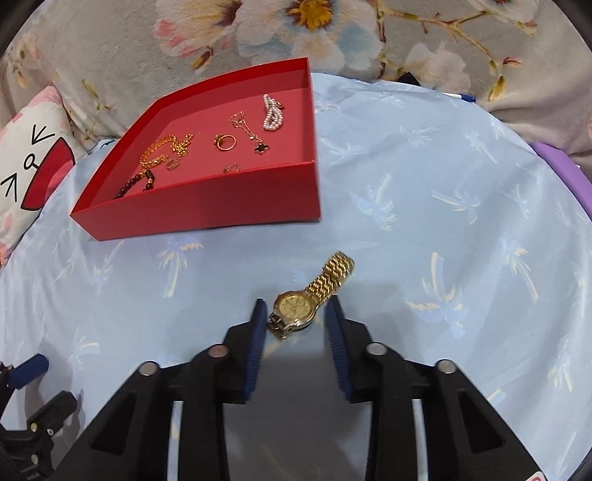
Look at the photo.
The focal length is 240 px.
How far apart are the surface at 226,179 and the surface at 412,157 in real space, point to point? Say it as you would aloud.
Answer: seventeen centimetres
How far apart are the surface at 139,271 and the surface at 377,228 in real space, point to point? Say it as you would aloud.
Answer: eighteen centimetres
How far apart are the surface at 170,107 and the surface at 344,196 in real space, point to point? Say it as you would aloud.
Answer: thirty-two centimetres
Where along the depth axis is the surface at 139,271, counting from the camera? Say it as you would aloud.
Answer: sixteen centimetres
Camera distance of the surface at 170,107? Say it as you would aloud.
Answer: thirty centimetres
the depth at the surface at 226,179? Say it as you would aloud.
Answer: thirteen centimetres
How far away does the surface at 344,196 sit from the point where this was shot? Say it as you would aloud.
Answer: eighteen centimetres
